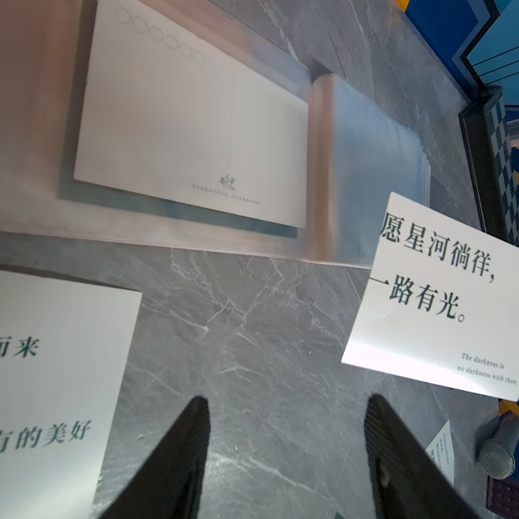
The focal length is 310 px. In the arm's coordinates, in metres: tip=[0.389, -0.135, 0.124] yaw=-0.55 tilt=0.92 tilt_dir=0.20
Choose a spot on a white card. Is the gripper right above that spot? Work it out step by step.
White card: pixel (453, 339)
Going straight down, the gripper lands at: (153, 348)
Offset right in the picture ≈ 0.140 m
Offset up in the picture ≈ 0.000 m
Picture right, in the arm's axes = (cos(yaw), sin(yaw)) = (cos(-0.55), sin(-0.55)) = (0.853, -0.523)
Picture up, in the arm's axes = (-sin(yaw), cos(yaw)) = (0.523, 0.853)
Move = offset right × picture right + offset up × picture up = 0.140 × (0.853, -0.523) + 0.000 × (0.523, 0.853) = (0.119, -0.073) m
Target = tip + move = (0.389, -0.135) + (0.119, -0.073) = (0.508, -0.208) m
Distance to move = √(0.119² + (-0.073)²) = 0.140 m
Lined up (within 0.02 m)? 0.140 ≥ 0.02, so no
